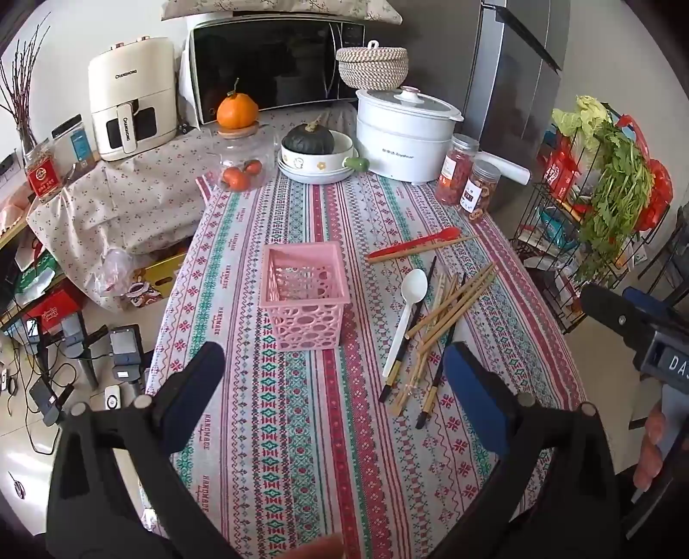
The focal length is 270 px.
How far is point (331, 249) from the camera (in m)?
0.272
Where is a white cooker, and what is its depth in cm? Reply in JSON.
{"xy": [405, 129], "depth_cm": 44.7}
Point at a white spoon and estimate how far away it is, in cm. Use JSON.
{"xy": [414, 286], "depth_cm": 35.2}
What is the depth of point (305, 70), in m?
0.528
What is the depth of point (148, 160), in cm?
48.9
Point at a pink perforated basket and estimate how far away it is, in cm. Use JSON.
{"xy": [307, 313], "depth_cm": 23.6}
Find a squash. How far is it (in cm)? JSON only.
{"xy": [237, 111], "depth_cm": 39.9}
